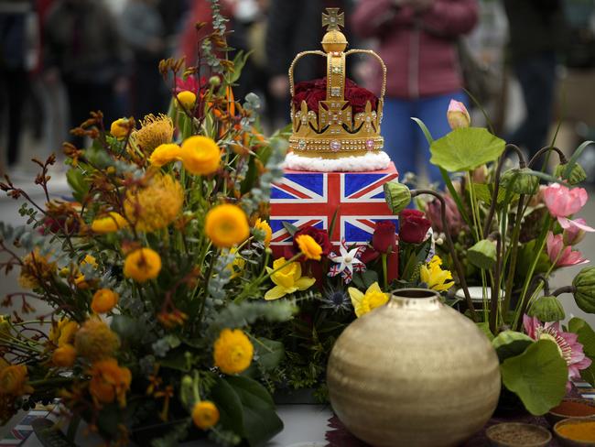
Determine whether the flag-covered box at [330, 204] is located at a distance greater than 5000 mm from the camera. no
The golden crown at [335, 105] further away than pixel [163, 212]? yes
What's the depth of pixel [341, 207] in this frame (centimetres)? That's 222.6 cm.
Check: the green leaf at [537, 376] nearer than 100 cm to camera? no
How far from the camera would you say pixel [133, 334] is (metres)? 1.937 m.
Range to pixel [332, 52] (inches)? It's roughly 90.3 in from the lens.
